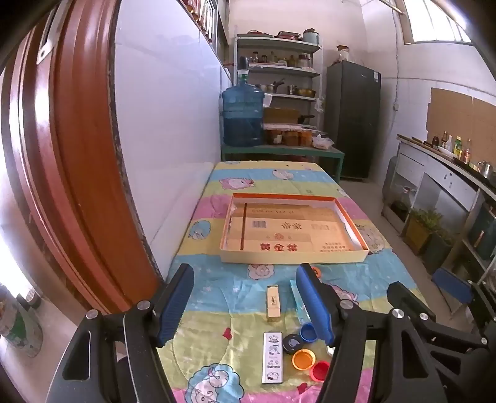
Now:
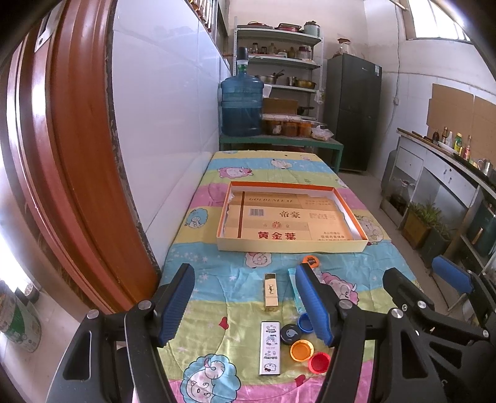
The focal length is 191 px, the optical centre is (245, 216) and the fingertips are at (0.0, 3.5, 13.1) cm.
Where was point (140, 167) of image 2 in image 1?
[145, 179]
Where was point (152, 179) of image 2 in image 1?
[156, 192]
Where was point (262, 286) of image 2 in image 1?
[265, 298]
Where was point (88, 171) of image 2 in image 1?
[93, 185]
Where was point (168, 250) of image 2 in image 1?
[172, 262]
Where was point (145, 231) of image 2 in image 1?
[149, 243]
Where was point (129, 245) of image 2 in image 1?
[134, 258]
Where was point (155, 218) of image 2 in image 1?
[159, 231]
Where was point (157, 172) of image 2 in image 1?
[161, 185]
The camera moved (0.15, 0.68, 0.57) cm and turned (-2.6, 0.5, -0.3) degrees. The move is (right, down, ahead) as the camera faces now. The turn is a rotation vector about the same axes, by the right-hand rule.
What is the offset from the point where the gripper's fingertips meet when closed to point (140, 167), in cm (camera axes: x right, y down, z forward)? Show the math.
Same point in image 1: (145, 179)
Lens distortion: too large to triangulate
Estimated depth ~ 24.6 cm
Right of the camera ~ -15.6 cm
Down from the camera ~ -7.3 cm
From the fingertips = (right, down, depth) - fingertips = (-15.6, -7.3, 24.6) - (0.0, 3.5, 13.1) = (-15.6, -10.8, 11.5) cm
Between the fingers? no
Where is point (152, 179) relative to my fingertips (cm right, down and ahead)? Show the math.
Same point in image 1: (156, 192)
Lens distortion: too large to triangulate
Estimated depth ~ 28.7 cm
Right of the camera ~ -15.5 cm
Down from the camera ~ -6.3 cm
From the fingertips = (right, down, depth) - fingertips = (-15.5, -6.3, 28.7) - (0.0, 3.5, 13.1) = (-15.5, -9.8, 15.6) cm
Between the fingers? no
